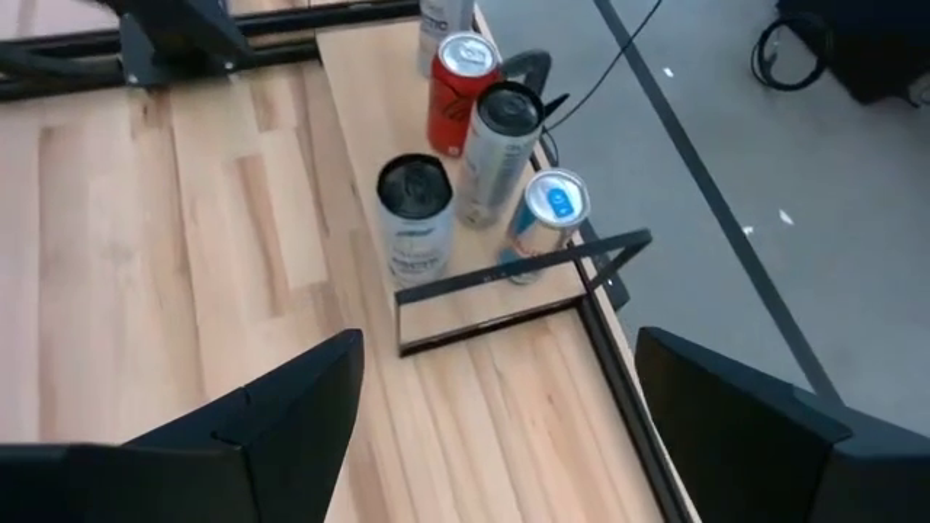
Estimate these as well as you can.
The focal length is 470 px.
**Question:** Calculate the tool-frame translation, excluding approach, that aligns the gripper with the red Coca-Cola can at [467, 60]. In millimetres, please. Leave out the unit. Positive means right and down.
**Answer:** -5, -79

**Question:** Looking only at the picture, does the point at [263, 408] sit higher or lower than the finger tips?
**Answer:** lower

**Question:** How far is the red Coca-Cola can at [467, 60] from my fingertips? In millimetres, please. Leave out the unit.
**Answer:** 375

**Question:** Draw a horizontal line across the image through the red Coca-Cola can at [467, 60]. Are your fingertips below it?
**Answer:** yes

